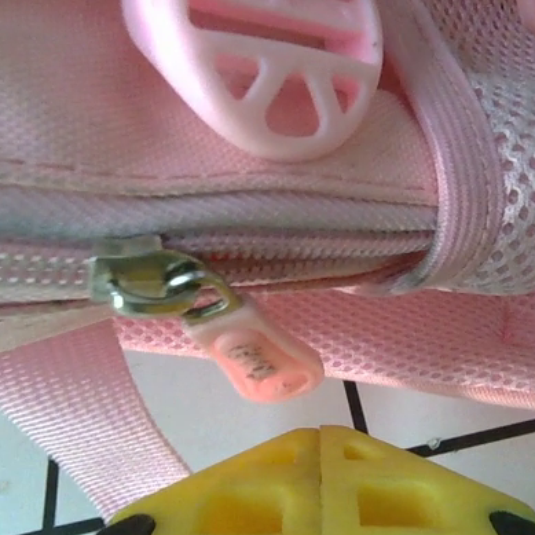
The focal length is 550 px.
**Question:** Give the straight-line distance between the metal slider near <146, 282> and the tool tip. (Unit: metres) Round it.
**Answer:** 0.05 metres

